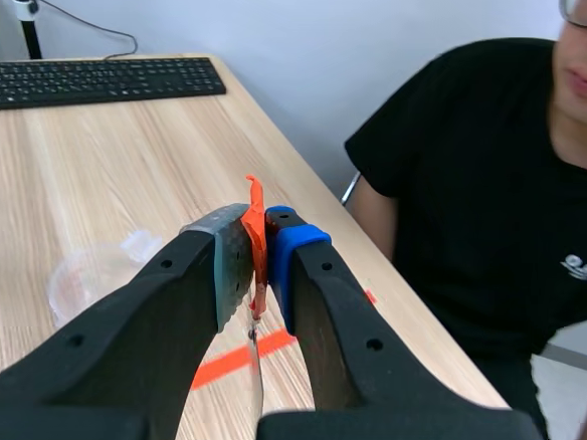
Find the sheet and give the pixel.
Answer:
(255, 380)

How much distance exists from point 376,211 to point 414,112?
0.197 meters

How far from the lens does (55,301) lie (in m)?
0.348

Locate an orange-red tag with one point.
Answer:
(255, 236)

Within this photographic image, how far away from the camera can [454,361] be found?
49.8 centimetres

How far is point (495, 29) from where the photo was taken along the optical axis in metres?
0.752

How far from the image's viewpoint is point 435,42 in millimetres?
784

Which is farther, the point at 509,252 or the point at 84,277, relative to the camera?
the point at 509,252

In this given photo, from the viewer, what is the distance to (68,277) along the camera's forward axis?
379 millimetres

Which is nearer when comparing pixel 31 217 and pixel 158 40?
pixel 31 217

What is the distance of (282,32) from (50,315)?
2.226 ft

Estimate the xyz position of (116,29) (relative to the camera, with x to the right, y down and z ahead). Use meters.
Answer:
(-0.399, -0.429, 0.869)

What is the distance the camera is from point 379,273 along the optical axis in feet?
1.853

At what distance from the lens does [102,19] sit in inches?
33.82

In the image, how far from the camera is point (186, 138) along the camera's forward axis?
26.22 inches

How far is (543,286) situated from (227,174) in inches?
19.74

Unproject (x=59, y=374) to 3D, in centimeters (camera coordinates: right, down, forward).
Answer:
(-3.4, 2.2, 5.7)

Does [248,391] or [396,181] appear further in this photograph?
[396,181]

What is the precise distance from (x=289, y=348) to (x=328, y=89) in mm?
621
